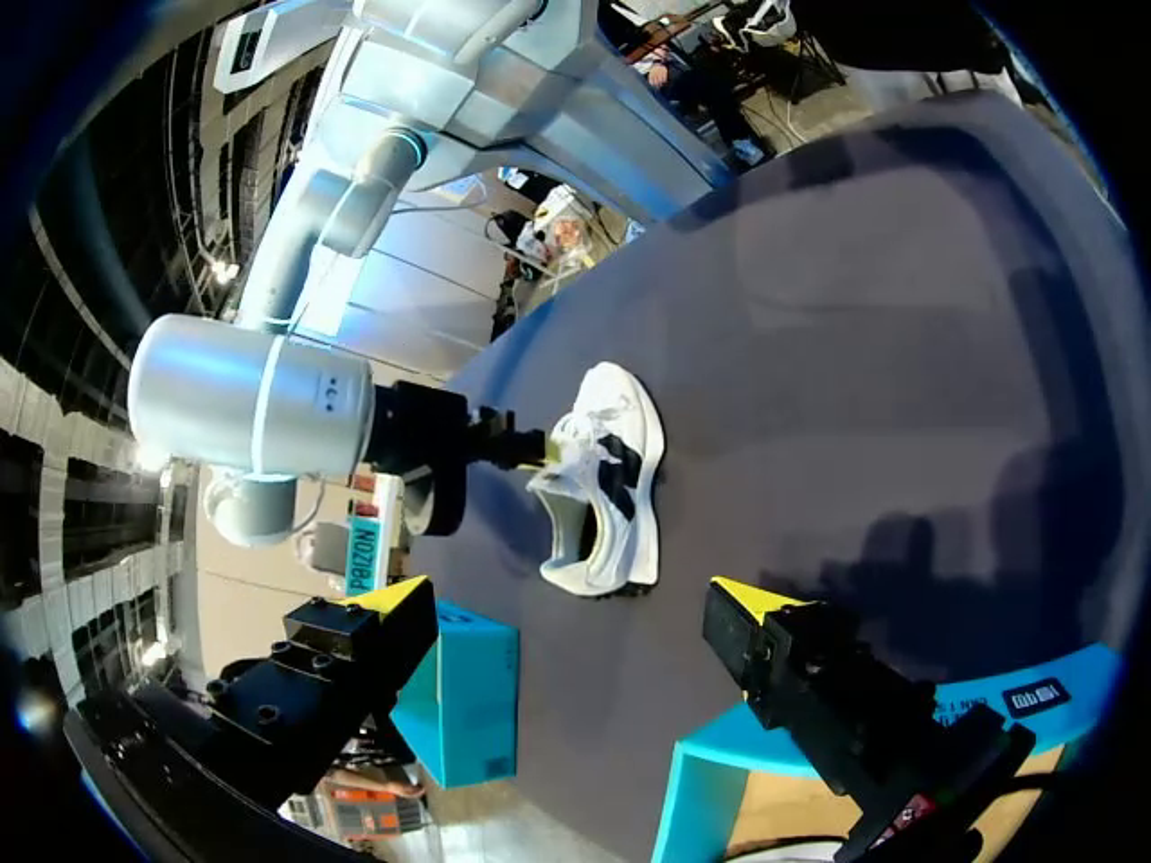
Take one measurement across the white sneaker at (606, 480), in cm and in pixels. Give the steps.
Actual size ~ 13.3 cm
Endpoints: (533, 476), (652, 483)
Size in the image = sqrt((652 - 533)**2 + (483 - 476)**2) = 119 px
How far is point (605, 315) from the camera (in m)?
0.595
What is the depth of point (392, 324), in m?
2.234
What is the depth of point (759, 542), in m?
0.321
